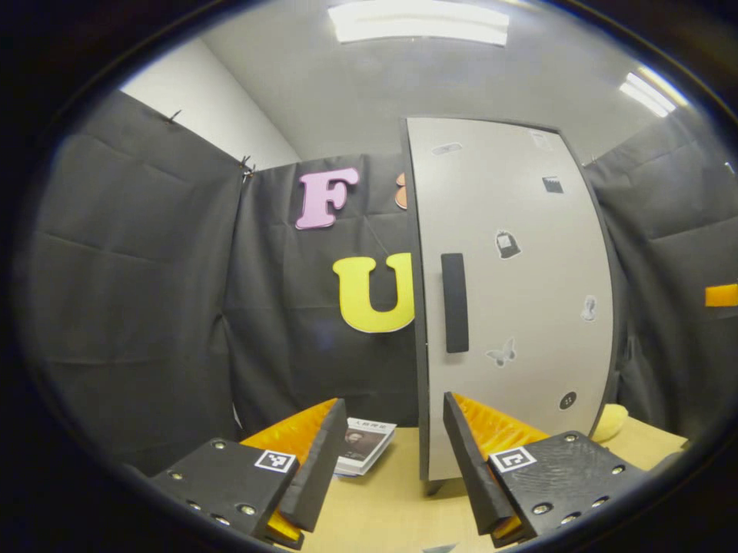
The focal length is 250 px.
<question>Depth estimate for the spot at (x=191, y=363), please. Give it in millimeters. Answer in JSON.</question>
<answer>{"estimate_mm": 703}</answer>
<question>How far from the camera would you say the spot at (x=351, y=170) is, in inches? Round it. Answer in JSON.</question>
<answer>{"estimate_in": 43}</answer>
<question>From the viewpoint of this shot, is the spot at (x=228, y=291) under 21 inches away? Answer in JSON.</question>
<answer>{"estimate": false}</answer>
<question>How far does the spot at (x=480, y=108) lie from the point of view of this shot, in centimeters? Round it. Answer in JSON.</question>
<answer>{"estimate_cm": 156}</answer>
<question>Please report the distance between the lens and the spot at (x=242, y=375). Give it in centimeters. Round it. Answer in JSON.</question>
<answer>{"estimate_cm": 91}</answer>
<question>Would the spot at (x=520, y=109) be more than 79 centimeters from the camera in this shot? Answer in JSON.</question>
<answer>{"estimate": true}</answer>
